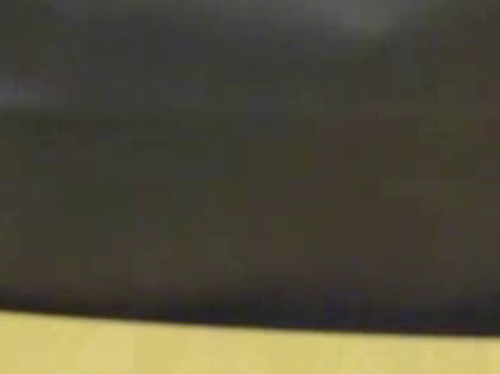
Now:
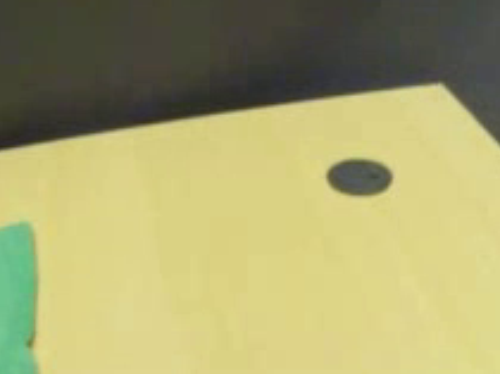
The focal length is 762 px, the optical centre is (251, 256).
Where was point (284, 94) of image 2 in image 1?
out of view
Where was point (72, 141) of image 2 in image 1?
[309, 332]
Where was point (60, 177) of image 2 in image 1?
out of view
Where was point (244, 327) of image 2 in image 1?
out of view
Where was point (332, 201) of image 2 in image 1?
out of view
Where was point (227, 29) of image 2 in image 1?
out of view
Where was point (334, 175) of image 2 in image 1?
out of view
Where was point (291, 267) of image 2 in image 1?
out of view
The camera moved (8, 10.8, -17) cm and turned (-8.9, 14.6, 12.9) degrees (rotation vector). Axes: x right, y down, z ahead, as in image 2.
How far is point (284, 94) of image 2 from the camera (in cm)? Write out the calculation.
In image 1: out of view, so can't triangulate
Estimated depth ~ 73.9 cm
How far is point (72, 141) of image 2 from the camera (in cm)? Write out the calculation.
In image 1: (309, 332)
Lens distortion: too large to triangulate
Estimated depth ~ 71.6 cm
